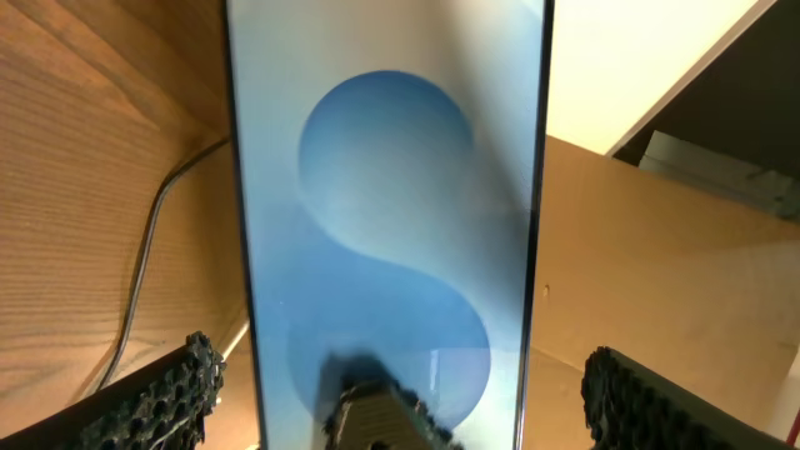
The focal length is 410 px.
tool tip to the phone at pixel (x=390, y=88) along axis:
25 millimetres
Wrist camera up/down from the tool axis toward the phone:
Up
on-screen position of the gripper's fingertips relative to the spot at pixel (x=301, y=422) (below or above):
Above
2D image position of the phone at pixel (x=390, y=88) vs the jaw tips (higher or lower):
Higher
